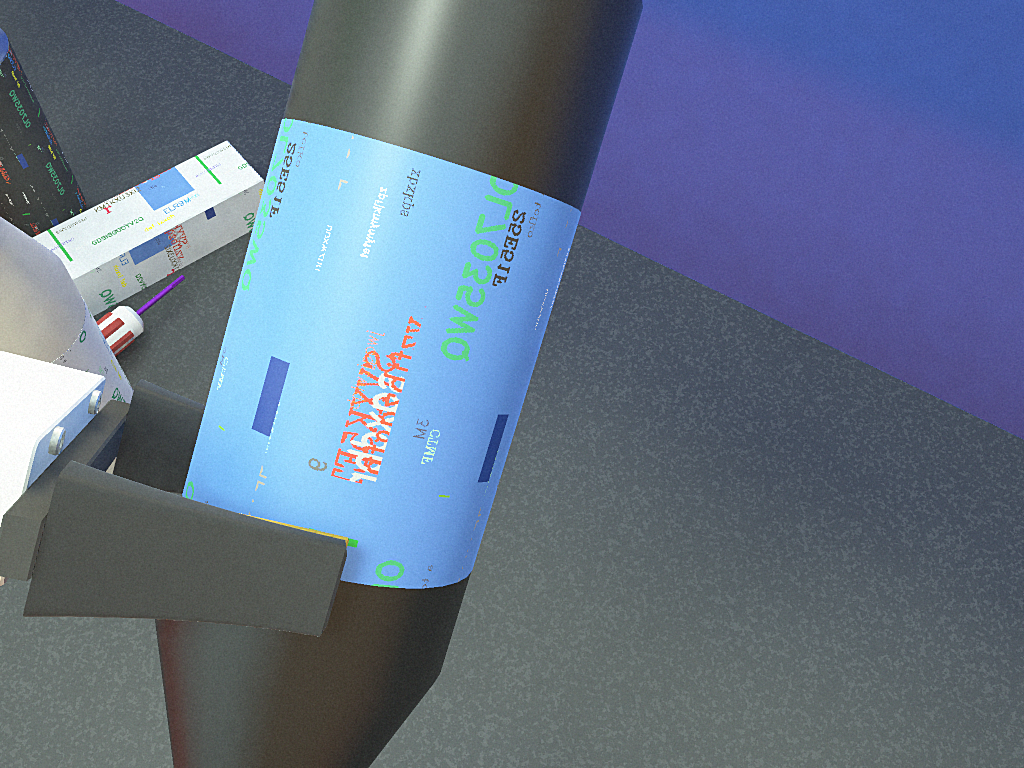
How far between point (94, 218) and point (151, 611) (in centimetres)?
50.4

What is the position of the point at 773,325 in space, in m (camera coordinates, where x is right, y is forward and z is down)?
(0.159, 0.621, -0.036)

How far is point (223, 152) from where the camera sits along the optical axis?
0.64 meters

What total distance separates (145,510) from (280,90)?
0.62 m

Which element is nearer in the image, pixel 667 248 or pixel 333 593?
pixel 333 593

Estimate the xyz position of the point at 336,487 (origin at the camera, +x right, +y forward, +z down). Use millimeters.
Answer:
(-30, 177, 18)

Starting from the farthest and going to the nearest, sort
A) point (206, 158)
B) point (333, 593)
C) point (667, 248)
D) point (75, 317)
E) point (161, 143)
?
point (667, 248) → point (161, 143) → point (206, 158) → point (75, 317) → point (333, 593)

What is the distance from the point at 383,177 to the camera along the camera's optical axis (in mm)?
171

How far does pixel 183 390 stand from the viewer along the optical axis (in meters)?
0.59

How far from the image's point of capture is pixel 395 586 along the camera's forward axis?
184 millimetres

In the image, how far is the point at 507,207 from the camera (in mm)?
176

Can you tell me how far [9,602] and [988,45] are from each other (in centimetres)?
59.9

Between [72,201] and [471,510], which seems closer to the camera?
[471,510]

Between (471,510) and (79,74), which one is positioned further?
(79,74)

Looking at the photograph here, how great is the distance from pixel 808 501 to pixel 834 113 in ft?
0.85

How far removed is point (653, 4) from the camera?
0.67 meters

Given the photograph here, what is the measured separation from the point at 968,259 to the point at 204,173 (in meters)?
0.50

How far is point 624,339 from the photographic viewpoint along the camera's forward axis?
2.012 ft

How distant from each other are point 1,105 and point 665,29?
1.337 feet

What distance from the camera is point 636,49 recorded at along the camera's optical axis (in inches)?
27.60

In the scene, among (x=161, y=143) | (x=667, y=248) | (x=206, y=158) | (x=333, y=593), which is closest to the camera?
(x=333, y=593)

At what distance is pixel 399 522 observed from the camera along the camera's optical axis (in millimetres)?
181

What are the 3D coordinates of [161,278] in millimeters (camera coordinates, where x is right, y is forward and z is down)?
(-217, 632, -65)
